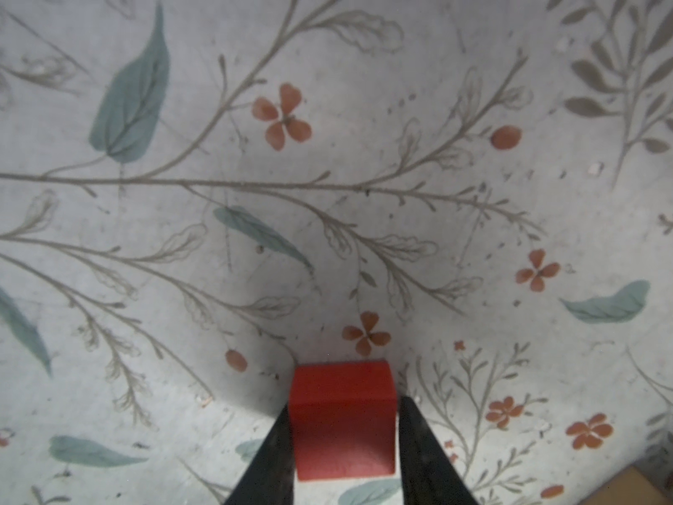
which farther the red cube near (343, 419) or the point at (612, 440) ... the point at (612, 440)
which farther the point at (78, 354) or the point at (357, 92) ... the point at (78, 354)
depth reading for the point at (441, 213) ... 79mm
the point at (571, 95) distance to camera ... 70mm
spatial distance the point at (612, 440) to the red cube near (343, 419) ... 107mm
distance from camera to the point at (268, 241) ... 81mm
